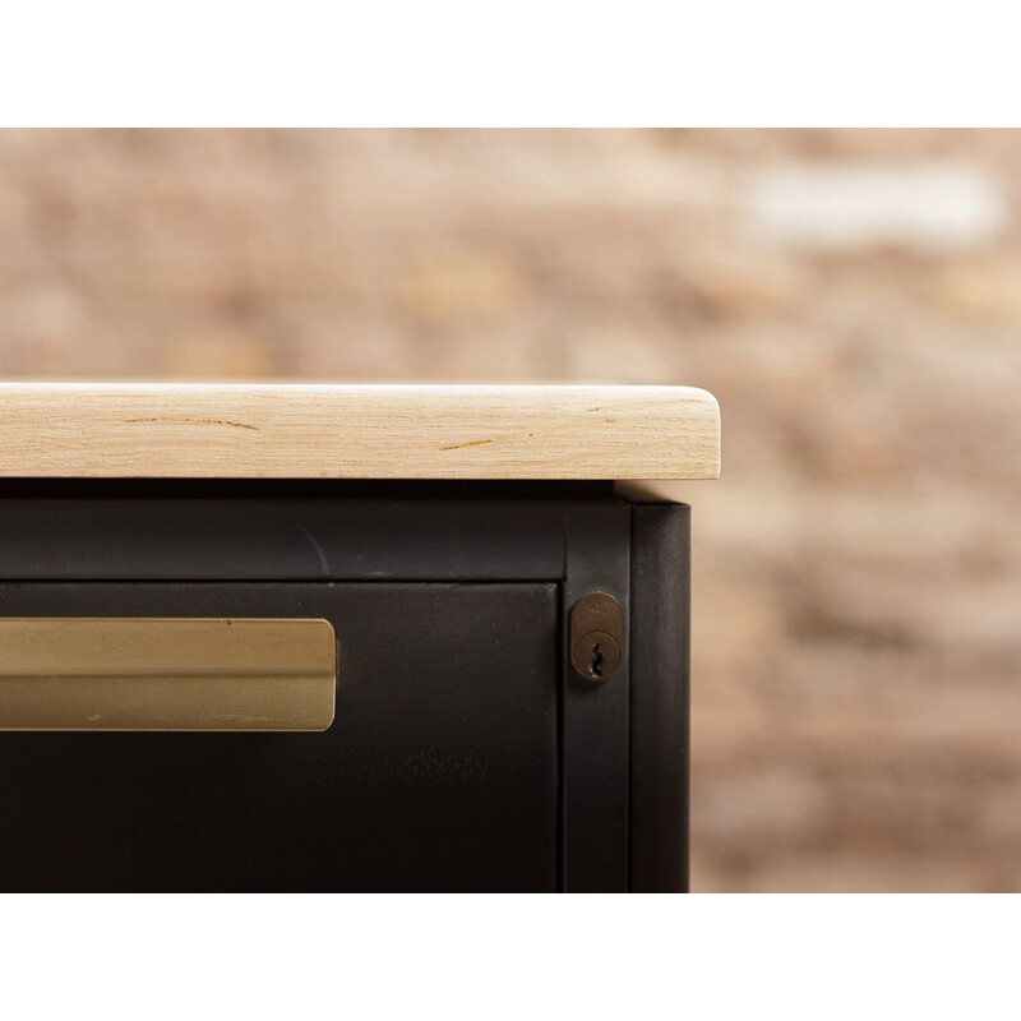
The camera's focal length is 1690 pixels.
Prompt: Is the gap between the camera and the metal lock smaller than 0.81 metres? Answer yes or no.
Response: Yes

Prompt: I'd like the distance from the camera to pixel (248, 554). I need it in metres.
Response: ~0.527 metres

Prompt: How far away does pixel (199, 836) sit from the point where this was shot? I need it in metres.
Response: ~0.526 metres

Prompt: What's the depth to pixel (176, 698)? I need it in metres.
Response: ~0.518 metres

